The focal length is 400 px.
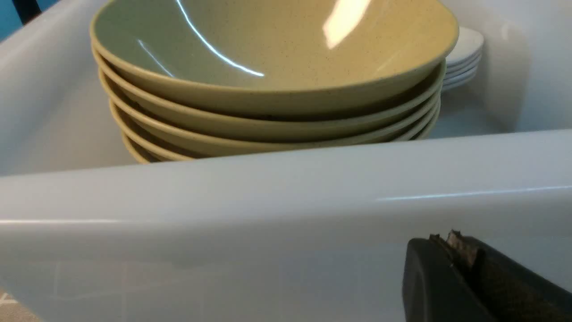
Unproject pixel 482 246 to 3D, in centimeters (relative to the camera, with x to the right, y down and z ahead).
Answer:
(5.2, 2.1, 10.8)

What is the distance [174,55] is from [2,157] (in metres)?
0.142

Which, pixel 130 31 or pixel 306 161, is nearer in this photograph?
pixel 306 161

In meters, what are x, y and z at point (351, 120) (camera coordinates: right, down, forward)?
(0.032, -0.023, 0.206)

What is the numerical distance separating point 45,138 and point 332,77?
20.6 centimetres

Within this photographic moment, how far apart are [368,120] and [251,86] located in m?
0.148

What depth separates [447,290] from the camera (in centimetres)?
8.9

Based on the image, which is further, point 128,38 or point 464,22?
point 464,22

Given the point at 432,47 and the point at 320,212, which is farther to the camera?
the point at 432,47

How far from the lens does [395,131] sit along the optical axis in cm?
22.6

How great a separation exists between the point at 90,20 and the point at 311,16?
0.174 metres

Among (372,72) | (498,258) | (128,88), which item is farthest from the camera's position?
(372,72)

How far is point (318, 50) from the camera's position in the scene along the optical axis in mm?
337

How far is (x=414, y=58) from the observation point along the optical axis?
268 millimetres

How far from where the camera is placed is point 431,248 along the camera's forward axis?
0.106m

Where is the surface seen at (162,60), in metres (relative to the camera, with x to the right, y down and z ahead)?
(-0.091, -0.077, 0.294)

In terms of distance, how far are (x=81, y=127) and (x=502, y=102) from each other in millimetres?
355

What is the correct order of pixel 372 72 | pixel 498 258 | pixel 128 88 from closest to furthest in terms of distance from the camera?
pixel 498 258 → pixel 128 88 → pixel 372 72

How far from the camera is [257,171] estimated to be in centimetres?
13.1

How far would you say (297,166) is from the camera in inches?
5.12

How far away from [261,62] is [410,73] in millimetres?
170

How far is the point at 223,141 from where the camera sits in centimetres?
21.2

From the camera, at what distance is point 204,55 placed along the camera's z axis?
326mm
